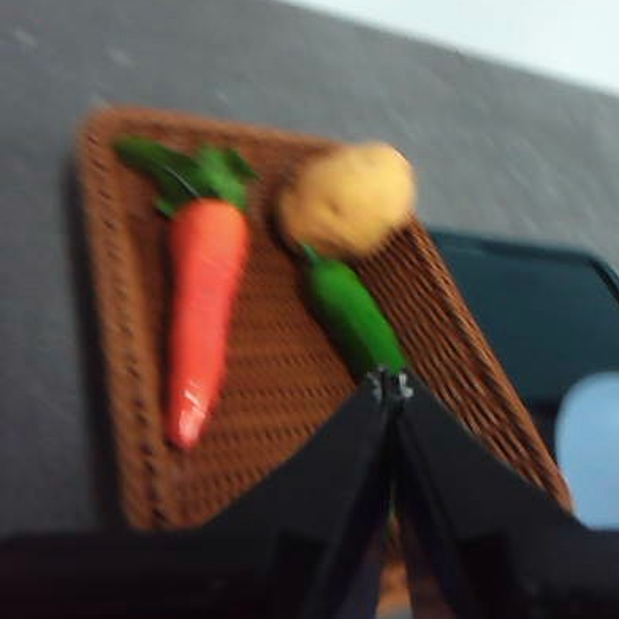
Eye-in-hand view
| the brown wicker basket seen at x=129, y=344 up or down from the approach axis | Down. |
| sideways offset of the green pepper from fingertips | Left: 23 mm. |
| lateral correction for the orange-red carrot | Left: 90 mm. |
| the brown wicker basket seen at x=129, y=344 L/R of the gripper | Left. |
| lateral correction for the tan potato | Left: 26 mm. |
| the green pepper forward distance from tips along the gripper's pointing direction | 240 mm. |
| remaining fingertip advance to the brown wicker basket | 140 mm. |
